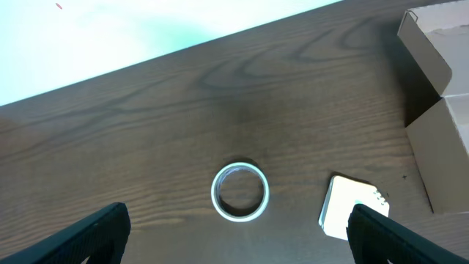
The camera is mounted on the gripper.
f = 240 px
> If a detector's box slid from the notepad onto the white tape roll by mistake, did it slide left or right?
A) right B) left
B)
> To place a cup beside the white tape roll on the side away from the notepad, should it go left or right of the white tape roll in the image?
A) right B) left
B)
